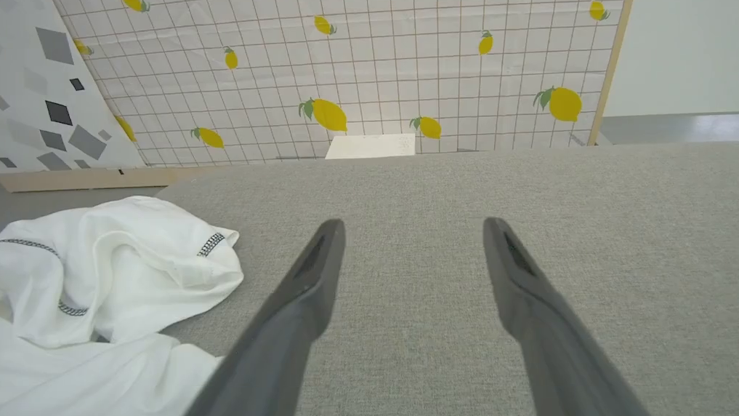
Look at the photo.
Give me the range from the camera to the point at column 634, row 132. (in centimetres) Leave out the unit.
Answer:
106.0
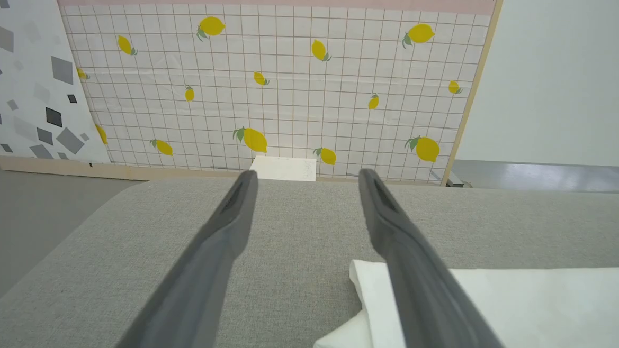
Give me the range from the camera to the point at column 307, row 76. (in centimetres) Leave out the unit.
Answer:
79.9
